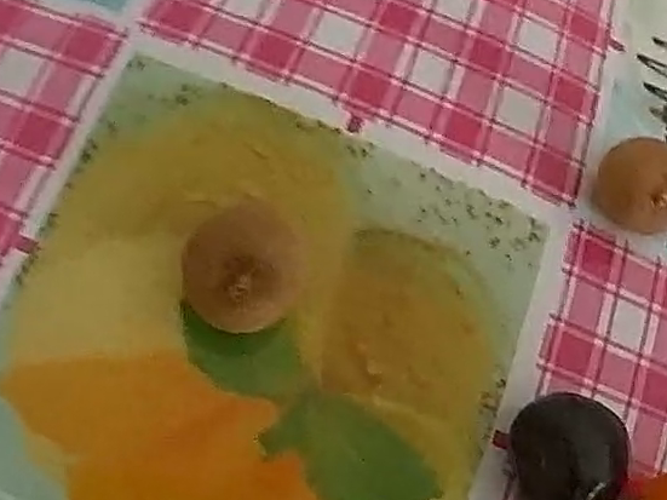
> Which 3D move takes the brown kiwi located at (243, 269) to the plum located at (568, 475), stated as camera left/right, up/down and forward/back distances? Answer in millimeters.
right by 66 millimetres, down by 42 millimetres, back by 4 millimetres
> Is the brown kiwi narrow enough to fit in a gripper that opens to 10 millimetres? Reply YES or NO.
NO
